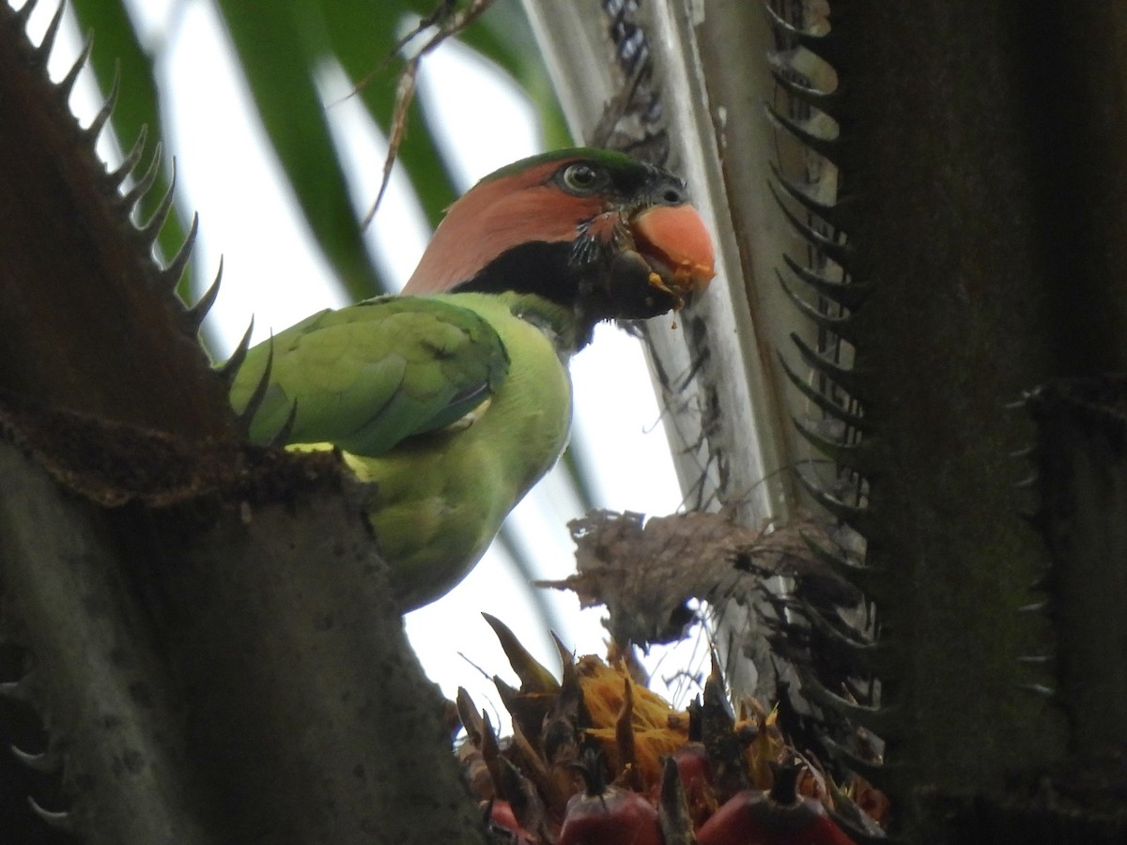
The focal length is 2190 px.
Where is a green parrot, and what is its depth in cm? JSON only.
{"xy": [477, 351], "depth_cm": 40.1}
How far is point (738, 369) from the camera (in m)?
0.370
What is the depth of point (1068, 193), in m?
0.249
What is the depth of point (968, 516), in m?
0.251
